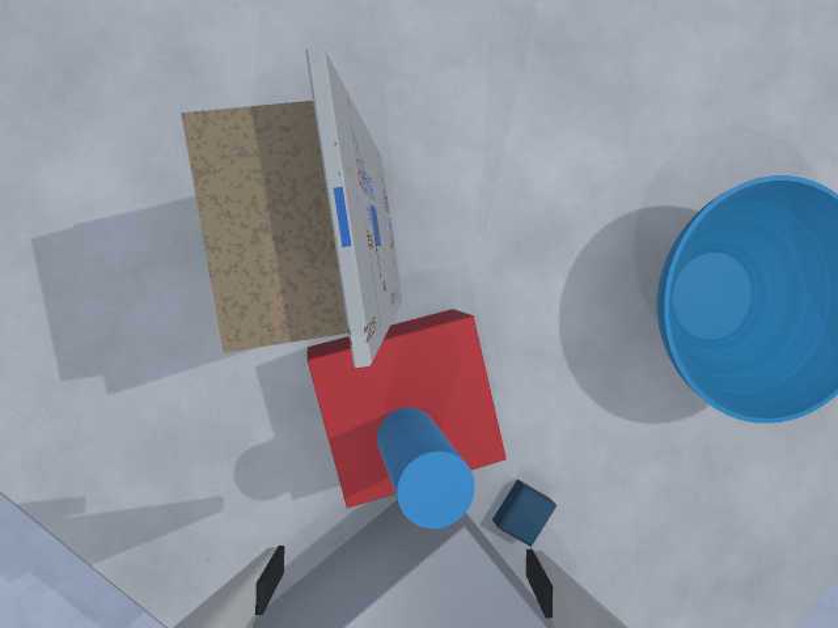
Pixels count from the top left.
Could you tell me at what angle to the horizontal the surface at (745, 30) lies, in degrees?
0 deg
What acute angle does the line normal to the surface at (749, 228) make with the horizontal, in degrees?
42 deg
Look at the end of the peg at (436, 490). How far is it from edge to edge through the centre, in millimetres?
25mm
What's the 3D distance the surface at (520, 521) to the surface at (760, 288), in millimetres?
170mm
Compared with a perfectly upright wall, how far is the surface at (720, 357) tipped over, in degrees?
44 deg
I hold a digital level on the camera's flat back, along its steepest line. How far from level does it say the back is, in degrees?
11 deg
